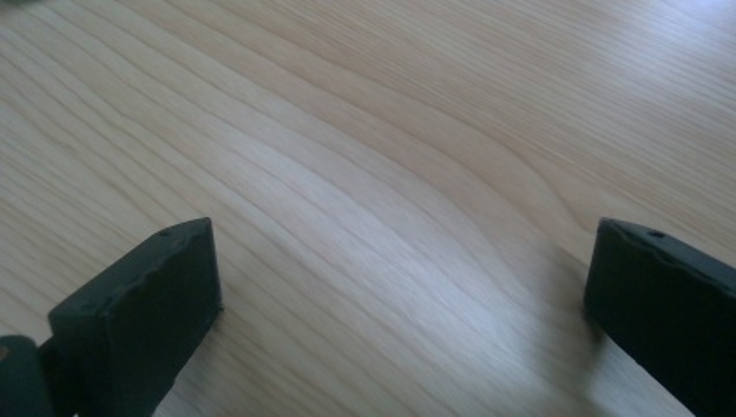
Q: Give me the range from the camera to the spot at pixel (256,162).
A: 4.6 in.
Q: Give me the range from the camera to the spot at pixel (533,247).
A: 4.1 in.
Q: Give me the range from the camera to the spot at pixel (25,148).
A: 4.7 in.
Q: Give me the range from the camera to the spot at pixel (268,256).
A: 4.1 in.
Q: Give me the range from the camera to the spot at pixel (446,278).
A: 4.0 in.
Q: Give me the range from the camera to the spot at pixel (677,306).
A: 2.5 in.
